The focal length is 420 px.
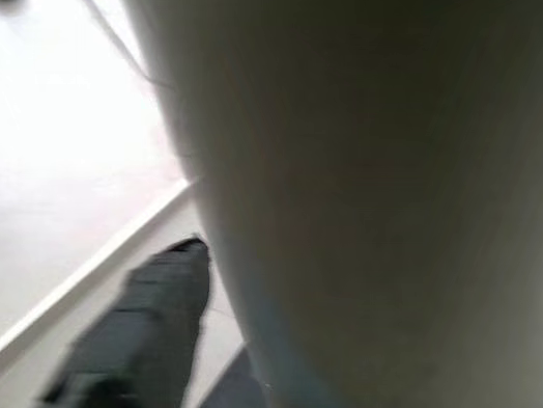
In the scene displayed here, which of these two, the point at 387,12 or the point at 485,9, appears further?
the point at 387,12

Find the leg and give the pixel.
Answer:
(372, 197)

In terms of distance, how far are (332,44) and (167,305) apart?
2.35 inches

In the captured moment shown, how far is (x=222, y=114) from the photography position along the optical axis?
0.068 m

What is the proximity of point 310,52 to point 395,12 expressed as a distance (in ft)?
0.061

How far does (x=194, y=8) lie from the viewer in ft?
0.166

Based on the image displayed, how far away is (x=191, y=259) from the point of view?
93 mm

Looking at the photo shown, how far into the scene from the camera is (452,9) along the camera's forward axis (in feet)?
0.197

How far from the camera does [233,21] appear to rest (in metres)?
0.049

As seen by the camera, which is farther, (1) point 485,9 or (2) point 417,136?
(2) point 417,136

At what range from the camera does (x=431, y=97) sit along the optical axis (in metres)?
0.082

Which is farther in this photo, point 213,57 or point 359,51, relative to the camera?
point 359,51

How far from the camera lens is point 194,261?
9.3 centimetres

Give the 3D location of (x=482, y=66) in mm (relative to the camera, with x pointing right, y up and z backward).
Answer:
(42, 27, -80)

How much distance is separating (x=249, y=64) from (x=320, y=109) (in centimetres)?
2.2

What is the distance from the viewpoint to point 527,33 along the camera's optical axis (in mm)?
79

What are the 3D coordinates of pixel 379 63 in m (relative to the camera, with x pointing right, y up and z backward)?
(0.022, 0.029, -0.084)

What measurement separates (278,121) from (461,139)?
0.127 ft
